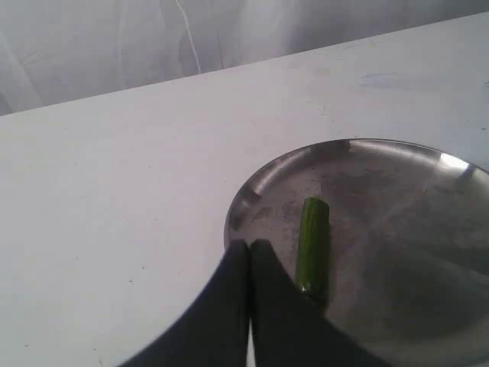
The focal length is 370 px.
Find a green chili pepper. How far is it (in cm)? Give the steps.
Position in the image: (313, 245)
Edge pixels: (297, 253), (329, 255)
Span in pixels = sqrt((329 - 297)^2 + (255 - 253)^2) = 32 px
Real span: about 2.5 cm
Depth = focal length * real span / span in pixels = 370 * 2.5 / 32 = 28.9 cm
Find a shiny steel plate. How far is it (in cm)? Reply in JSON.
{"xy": [397, 192], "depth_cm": 35.0}
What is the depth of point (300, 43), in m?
0.720
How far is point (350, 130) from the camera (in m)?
0.451
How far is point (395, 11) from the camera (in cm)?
71.2
